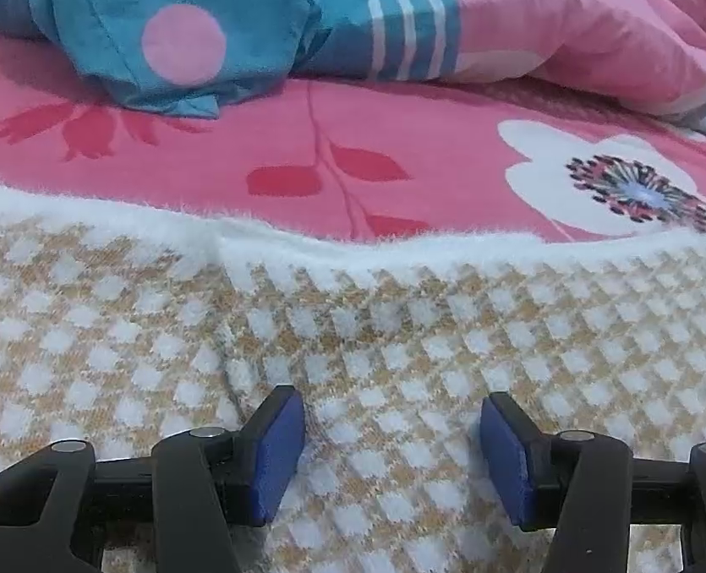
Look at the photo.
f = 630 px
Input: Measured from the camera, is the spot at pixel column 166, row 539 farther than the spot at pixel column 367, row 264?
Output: no
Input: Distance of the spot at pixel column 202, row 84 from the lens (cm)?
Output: 40.5 centimeters
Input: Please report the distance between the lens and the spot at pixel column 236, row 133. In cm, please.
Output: 38.7 centimeters
